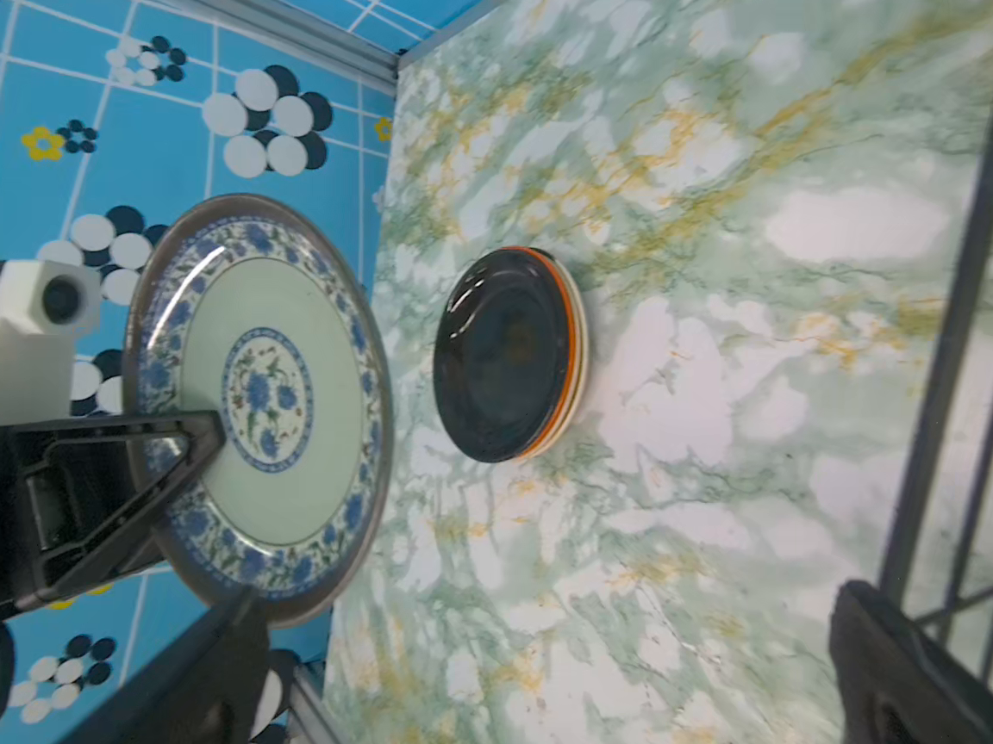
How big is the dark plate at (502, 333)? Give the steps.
Actual size ≈ 14.9 cm
Edge pixels: (499, 462), (504, 249)
Size in pixels = √((504 − 499)² + (462 − 249)²) = 213 px
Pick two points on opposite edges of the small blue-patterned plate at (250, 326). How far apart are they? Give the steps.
Actual size ≈ 15.4 cm
Edge pixels: (211, 200), (310, 616)
Size in pixels = √((310 − 211)² + (616 − 200)²) = 428 px
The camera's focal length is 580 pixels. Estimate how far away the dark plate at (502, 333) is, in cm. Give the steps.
Depth = focal length × actual size ÷ size in pixels = 580 × 14.9 ÷ 213 = 40.6 cm
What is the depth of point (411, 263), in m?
0.598
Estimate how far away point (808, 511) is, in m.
0.279
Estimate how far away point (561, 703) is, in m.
0.372
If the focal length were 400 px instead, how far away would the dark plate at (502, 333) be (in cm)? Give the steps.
Depth = focal length × actual size ÷ size in pixels = 400 × 14.9 ÷ 213 = 28.0 cm
